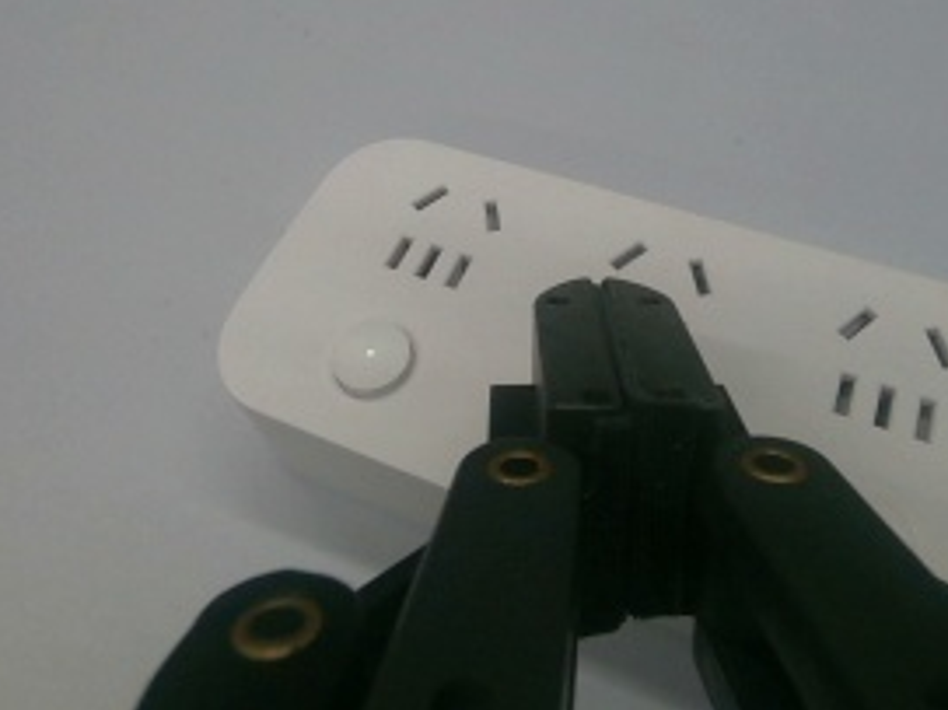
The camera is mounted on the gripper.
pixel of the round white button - (369, 358)
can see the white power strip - Y
